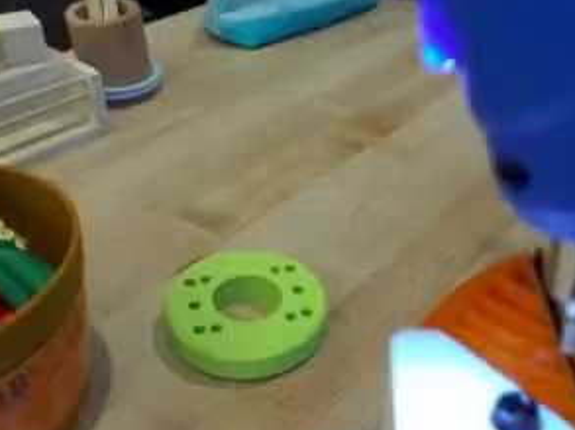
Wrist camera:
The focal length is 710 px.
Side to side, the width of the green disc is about 0.085 metres.
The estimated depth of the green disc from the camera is 0.408 metres.
